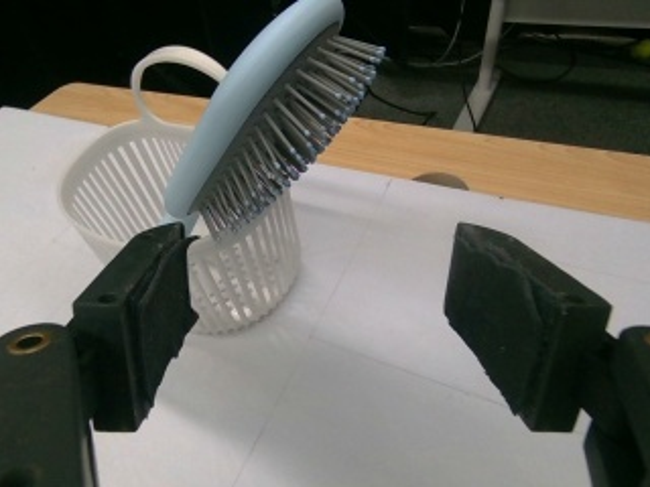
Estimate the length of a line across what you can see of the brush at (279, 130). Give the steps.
Physical size ≈ 4.2 cm
Opposite edges: (220, 85), (316, 159)
Size in pixels = √((316 − 220)² + (159 − 85)²) = 121 px
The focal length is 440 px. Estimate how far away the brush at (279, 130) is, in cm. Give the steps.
Depth = focal length × physical size ÷ size in pixels = 440 × 4.2 ÷ 121 = 15.3 cm
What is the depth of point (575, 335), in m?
0.069
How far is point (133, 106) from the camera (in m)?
0.549
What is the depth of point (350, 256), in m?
0.302
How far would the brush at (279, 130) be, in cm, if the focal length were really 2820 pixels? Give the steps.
Depth = focal length × physical size ÷ size in pixels = 2820 × 4.2 ÷ 121 = 97.9 cm
